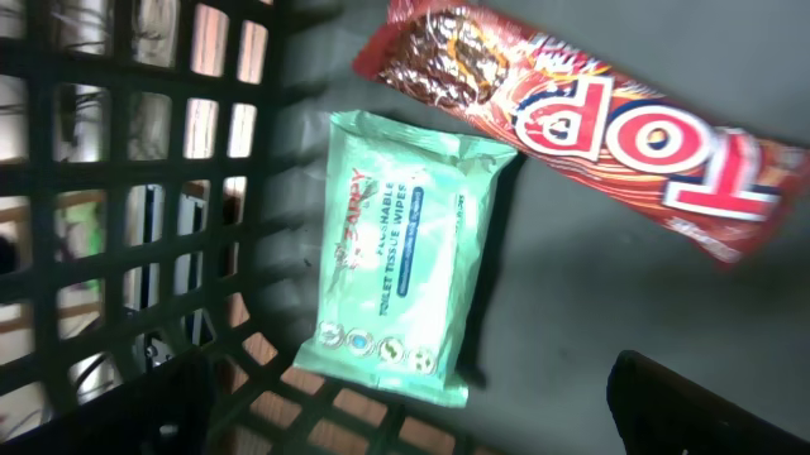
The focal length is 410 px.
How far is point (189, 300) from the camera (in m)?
0.197
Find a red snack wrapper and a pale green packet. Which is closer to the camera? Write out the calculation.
Red snack wrapper: pixel (706, 177), depth ≈ 14.4 cm
Pale green packet: pixel (411, 175), depth ≈ 17.4 cm
Depths: 14.4 < 17.4
Answer: red snack wrapper
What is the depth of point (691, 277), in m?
0.166
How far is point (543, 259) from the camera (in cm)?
18.3
